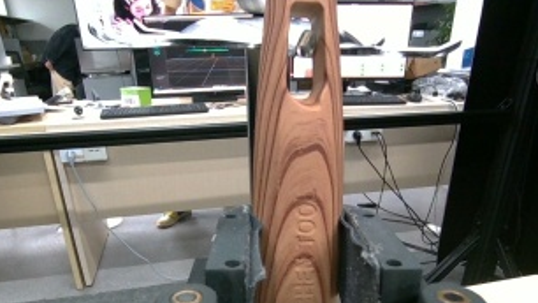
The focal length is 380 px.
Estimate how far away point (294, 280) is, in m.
0.10
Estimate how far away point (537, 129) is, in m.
1.23
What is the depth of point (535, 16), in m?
1.10
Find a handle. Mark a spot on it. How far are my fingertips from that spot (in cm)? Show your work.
Where the fingertips would meet: pixel (298, 235), depth: about 11.4 cm
Handle: pixel (298, 217), depth: about 9.8 cm
Forward = object depth - fingertip depth = 9.8 - 11.4 = -1.6 cm
Right of the fingertips: about -0.1 cm
Down from the fingertips: about -0.5 cm
Total distance = sqrt(forward^2 + right^2 + down^2) = sqrt((-1.6)^2 + (-0.1)^2 + (-0.5)^2) = 1.7 cm
